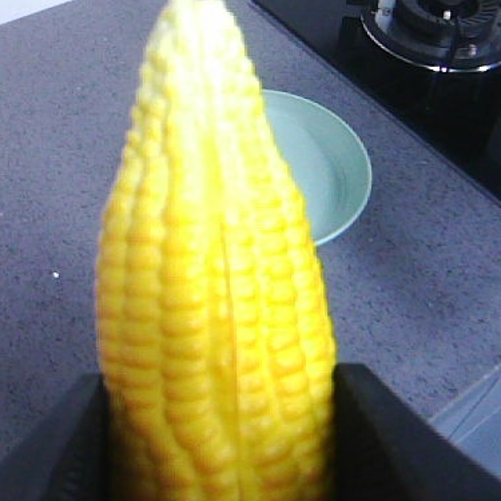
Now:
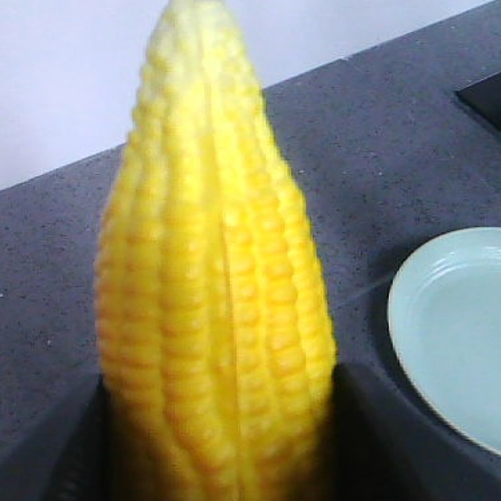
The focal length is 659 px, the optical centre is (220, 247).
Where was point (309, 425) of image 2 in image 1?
moved
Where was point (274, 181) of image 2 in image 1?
moved
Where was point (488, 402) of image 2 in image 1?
hidden
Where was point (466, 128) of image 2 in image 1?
[254, 24]
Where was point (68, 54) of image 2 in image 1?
out of view
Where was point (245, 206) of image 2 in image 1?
moved
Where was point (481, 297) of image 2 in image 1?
hidden
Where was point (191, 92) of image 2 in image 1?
moved
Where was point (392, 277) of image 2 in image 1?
hidden
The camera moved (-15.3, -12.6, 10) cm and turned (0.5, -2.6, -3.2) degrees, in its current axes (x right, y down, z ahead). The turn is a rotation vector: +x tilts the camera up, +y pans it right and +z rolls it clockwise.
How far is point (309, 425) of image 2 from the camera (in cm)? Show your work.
Same point in image 1: it moved, so can't triangulate
Depth by eye ≈ 10.3 cm
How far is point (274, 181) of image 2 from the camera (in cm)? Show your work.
Same point in image 1: it moved, so can't triangulate
Depth by eye ≈ 10.5 cm
